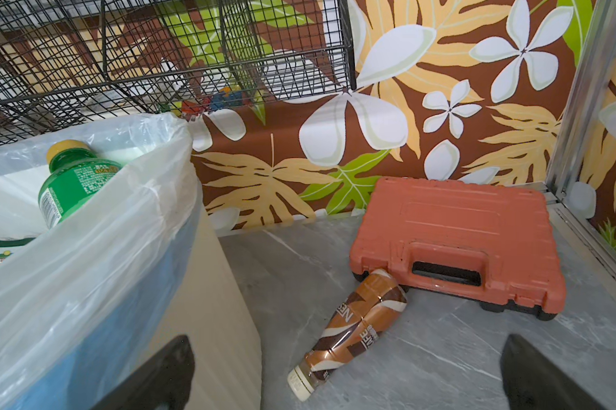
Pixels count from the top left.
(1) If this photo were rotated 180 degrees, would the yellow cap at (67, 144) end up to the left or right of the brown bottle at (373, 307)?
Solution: Right
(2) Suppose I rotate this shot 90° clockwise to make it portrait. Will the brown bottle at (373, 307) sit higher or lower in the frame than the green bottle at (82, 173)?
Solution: Lower
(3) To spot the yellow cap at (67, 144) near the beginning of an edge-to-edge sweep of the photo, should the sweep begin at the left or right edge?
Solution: Left
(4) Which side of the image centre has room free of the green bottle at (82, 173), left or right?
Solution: Right
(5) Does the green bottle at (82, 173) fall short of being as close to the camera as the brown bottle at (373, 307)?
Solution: No
